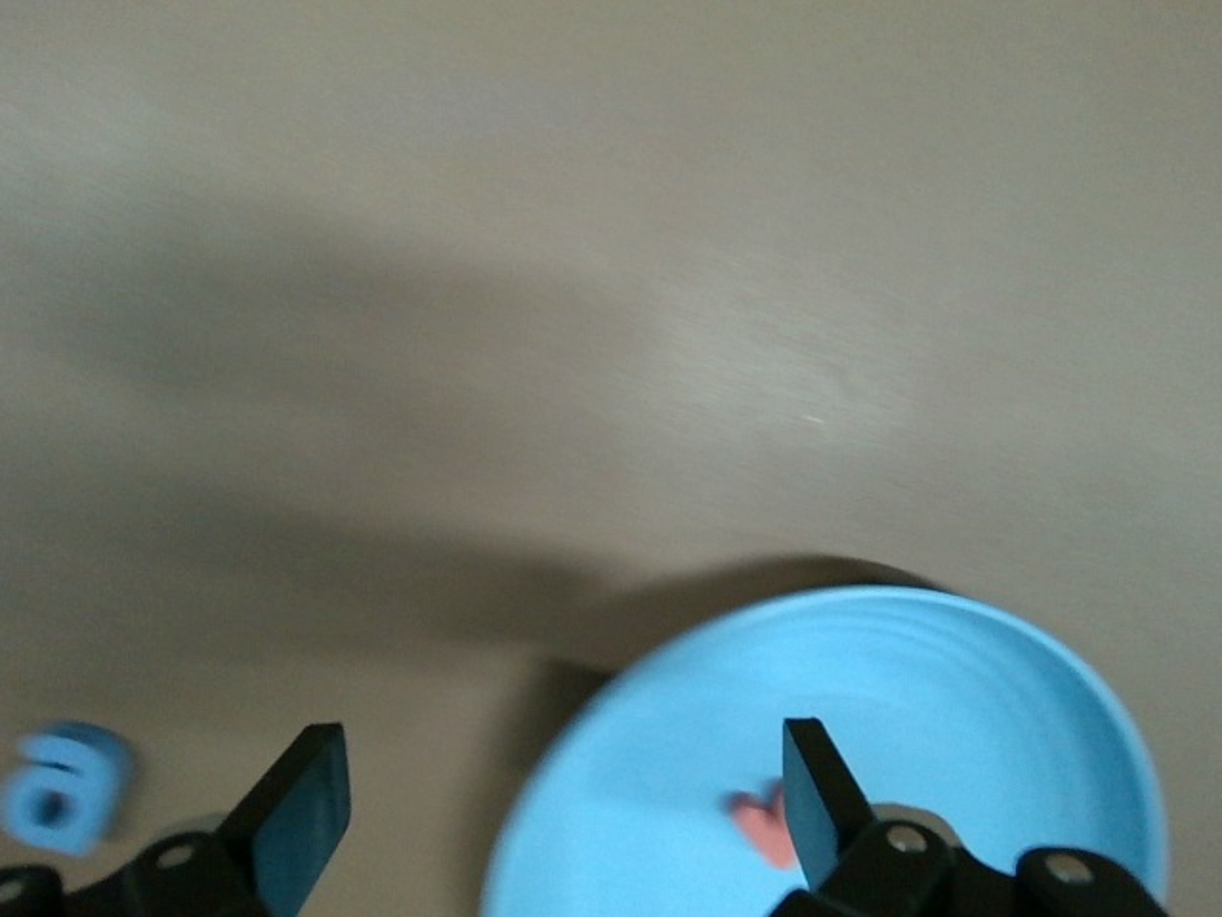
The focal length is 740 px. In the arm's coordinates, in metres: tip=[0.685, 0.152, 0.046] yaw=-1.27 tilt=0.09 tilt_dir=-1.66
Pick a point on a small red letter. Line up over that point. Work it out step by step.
Small red letter: at (760, 826)
Going straight down, the gripper lands at: (561, 644)
Gap right in the image ≈ 0.057 m
Gap up in the image ≈ -0.056 m
Image right, in the arm's axes = (cos(yaw), sin(yaw)) = (cos(-1.27), sin(-1.27)) = (0.296, -0.955)
Image up, in the arm's axes = (-sin(yaw), cos(yaw)) = (0.955, 0.296)
Move = gap right × image right + gap up × image up = 0.057 × (0.296, -0.955) + (-0.056) × (0.955, 0.296) = (-0.037, -0.071) m
Goal = tip + move = (0.685, 0.152) + (-0.037, -0.071) = (0.648, 0.081) m
Length of the move = √((-0.037)² + (-0.071)²) = 0.080 m
Already lined up (within 0.02 m)? 0.080 ≥ 0.02, so no
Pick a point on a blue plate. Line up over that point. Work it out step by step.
Blue plate: at (917, 686)
Going straight down, the gripper lands at: (561, 644)
Gap right in the image ≈ 0.105 m
Gap up in the image ≈ -0.017 m
Image right, in the arm's axes = (cos(yaw), sin(yaw)) = (cos(-1.27), sin(-1.27)) = (0.296, -0.955)
Image up, in the arm's axes = (-sin(yaw), cos(yaw)) = (0.955, 0.296)
Move = gap right × image right + gap up × image up = 0.105 × (0.296, -0.955) + (-0.017) × (0.955, 0.296) = (0.015, -0.105) m
Goal = tip + move = (0.685, 0.152) + (0.015, -0.105) = (0.700, 0.047) m
Length of the move = √(0.015² + (-0.105)²) = 0.106 m
Already lined up (within 0.02 m)? 0.106 ≥ 0.02, so no
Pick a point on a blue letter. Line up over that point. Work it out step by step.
Blue letter: at (69, 784)
Going straight down, the gripper lands at: (561, 644)
Gap right in the image ≈ -0.133 m
Gap up in the image ≈ -0.030 m
Image right, in the arm's axes = (cos(yaw), sin(yaw)) = (cos(-1.27), sin(-1.27)) = (0.296, -0.955)
Image up, in the arm's axes = (-sin(yaw), cos(yaw)) = (0.955, 0.296)
Move = gap right × image right + gap up × image up = -0.133 × (0.296, -0.955) + (-0.030) × (0.955, 0.296) = (-0.068, 0.118) m
Goal = tip + move = (0.685, 0.152) + (-0.068, 0.118) = (0.617, 0.270) m
Length of the move = √((-0.068)² + 0.118²) = 0.136 m
Already lined up (within 0.02 m)? 0.136 ≥ 0.02, so no
